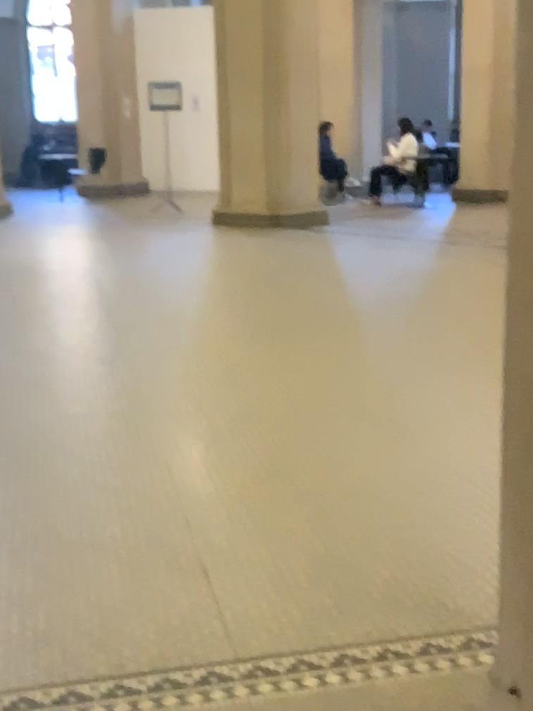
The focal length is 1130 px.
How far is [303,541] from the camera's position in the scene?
13.0 ft

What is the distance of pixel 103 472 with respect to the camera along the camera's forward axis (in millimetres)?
4720

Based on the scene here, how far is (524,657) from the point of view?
2197 millimetres

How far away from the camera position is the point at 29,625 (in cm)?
337

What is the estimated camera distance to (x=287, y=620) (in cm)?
338

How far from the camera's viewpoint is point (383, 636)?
3.26 meters

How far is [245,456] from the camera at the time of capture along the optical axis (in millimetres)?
4871
